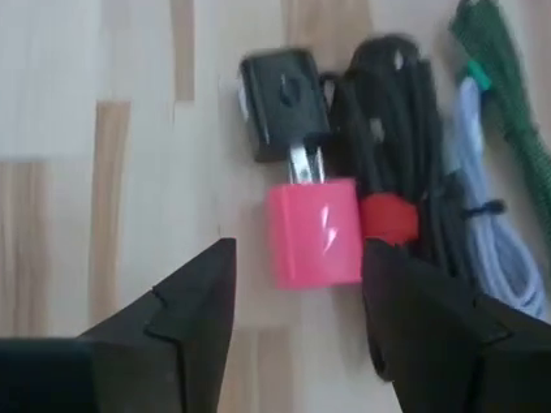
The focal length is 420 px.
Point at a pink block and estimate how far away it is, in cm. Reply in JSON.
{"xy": [314, 233], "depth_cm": 15.4}
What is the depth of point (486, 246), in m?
0.187
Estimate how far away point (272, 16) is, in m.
0.212
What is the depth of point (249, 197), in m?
0.190
